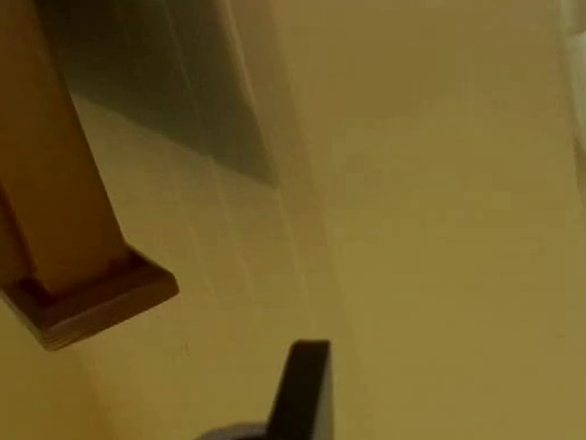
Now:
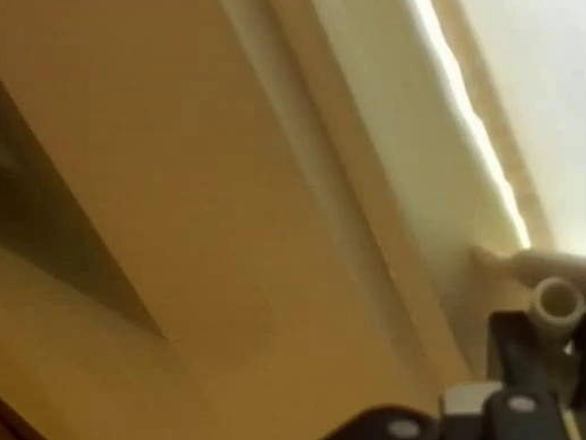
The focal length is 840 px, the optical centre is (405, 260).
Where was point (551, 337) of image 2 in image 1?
moved
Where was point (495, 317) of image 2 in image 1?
moved
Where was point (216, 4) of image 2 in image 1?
out of view
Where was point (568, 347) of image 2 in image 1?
moved
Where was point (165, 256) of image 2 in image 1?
[342, 41]
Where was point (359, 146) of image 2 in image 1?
out of view
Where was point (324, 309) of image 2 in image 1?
[513, 70]
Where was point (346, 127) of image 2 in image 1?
out of view
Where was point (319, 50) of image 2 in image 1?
out of view
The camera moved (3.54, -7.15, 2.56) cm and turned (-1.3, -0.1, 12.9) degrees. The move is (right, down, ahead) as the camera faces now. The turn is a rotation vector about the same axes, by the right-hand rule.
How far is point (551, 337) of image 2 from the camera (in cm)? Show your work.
In image 1: it moved, so can't triangulate
Estimated depth ≈ 15.6 cm
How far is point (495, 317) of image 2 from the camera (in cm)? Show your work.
In image 1: it moved, so can't triangulate
Estimated depth ≈ 16.4 cm
